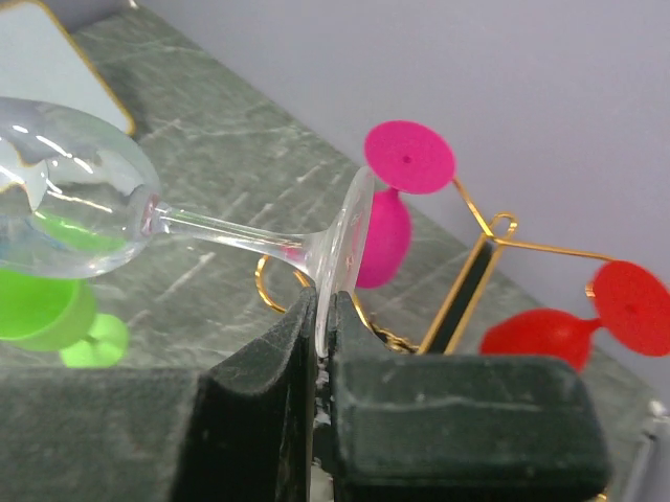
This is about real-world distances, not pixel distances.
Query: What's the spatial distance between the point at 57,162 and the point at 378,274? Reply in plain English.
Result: It's about 31.7 cm.
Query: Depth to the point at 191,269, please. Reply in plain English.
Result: Maybe 55.4 cm.
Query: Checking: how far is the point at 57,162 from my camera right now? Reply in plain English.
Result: I'd say 14.2 cm.
